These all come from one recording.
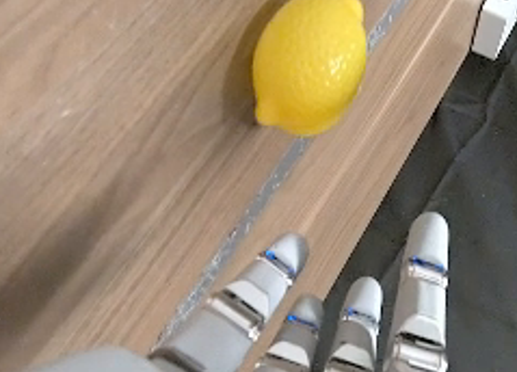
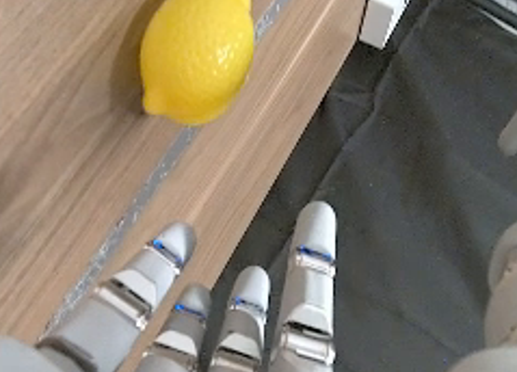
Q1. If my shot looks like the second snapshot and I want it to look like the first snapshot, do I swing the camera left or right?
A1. Left

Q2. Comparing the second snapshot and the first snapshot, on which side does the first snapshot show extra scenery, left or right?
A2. Left

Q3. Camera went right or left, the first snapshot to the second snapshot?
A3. Right

